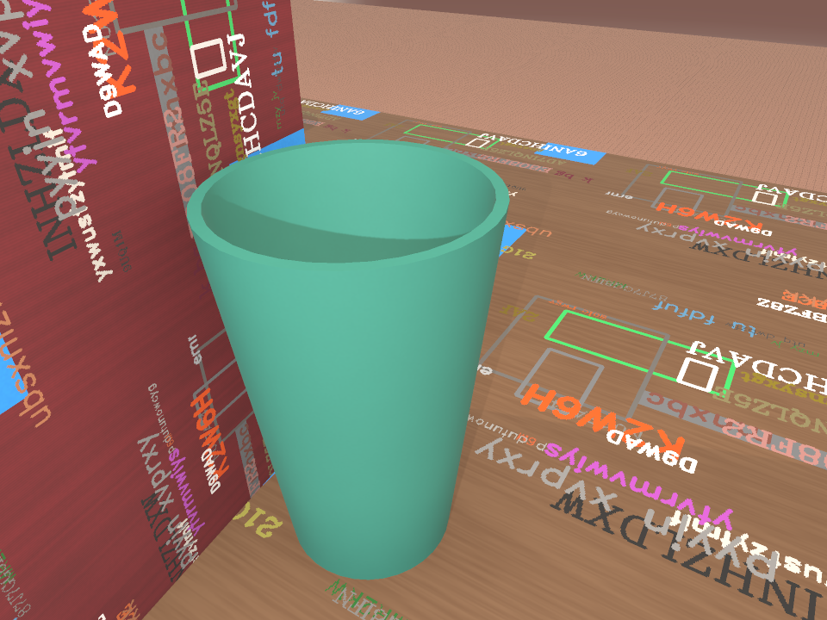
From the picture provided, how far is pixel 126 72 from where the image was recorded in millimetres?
128

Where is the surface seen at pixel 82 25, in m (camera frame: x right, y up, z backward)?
(-0.062, 0.053, -0.117)

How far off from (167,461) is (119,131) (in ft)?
0.28

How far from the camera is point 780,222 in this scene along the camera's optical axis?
38.1cm

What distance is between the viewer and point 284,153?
16.7cm

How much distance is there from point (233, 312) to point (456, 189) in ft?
0.22

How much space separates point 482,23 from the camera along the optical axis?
14.798 feet

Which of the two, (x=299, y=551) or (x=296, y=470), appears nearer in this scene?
(x=296, y=470)

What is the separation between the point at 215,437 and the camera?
0.607ft

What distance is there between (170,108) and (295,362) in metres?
0.06

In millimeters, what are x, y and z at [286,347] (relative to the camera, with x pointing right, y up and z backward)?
(-26, -8, -130)

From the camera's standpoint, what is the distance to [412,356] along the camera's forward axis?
13.2cm

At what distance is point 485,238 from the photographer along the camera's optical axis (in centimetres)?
12.7

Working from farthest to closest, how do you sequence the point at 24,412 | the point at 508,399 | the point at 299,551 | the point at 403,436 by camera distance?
the point at 508,399
the point at 299,551
the point at 403,436
the point at 24,412

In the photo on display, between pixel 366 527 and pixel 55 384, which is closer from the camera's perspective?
pixel 55 384

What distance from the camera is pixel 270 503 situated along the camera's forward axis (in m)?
0.21

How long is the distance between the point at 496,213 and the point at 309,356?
0.163 feet
